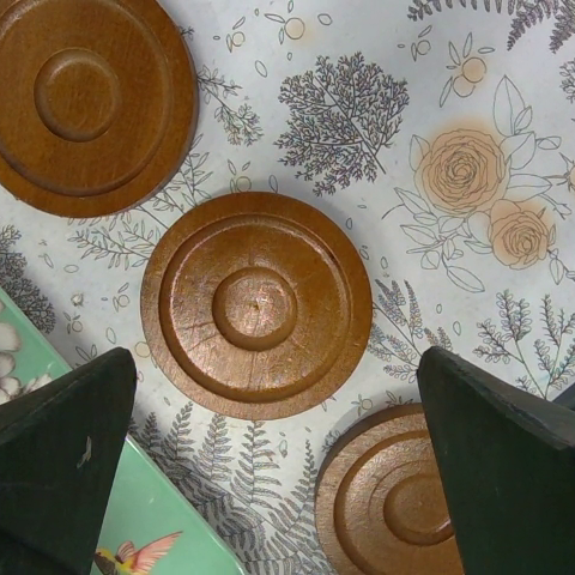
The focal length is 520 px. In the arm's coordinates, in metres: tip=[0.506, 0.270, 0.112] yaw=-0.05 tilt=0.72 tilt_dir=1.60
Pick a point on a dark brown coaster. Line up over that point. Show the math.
Dark brown coaster: pixel (254, 294)
Spot straight below the gripper: (292, 299)
Error right in the picture ≈ -0.018 m
Error up in the picture ≈ 0.002 m
Picture right, in the arm's axes = (cos(yaw), sin(yaw)) = (cos(-0.05), sin(-0.05)) = (0.999, -0.050)
Picture up, in the arm's axes = (-sin(yaw), cos(yaw)) = (0.050, 0.999)
Move = error right × picture right + error up × picture up = -0.018 × (0.999, -0.050) + 0.002 × (0.050, 0.999) = (-0.018, 0.003) m
Goal = tip + move = (0.506, 0.270) + (-0.018, 0.003) = (0.488, 0.273) m
Distance to move = √((-0.018)² + 0.003²) = 0.018 m
Lined up before the move (within 0.02 m)? 0.018 < 0.02, so yes
